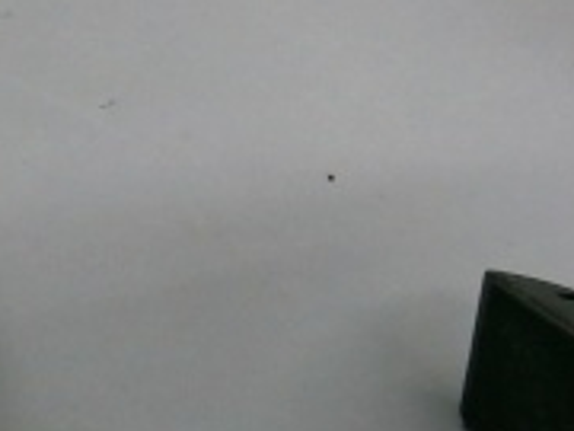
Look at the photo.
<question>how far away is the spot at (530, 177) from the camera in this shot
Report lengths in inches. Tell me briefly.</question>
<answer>About 5.4 inches from the camera.</answer>
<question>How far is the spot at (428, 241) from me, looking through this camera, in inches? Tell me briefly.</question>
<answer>The camera is 5.0 inches from the spot at (428, 241).</answer>
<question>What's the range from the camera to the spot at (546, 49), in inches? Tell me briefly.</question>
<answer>The spot at (546, 49) sits about 6.1 inches away.</answer>
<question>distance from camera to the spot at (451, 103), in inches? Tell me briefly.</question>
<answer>That's 5.6 inches.</answer>
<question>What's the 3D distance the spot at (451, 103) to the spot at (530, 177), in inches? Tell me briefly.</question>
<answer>I'd say 0.8 inches.</answer>
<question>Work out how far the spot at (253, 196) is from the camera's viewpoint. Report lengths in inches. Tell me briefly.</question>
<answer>It's roughly 4.9 inches from the lens.</answer>
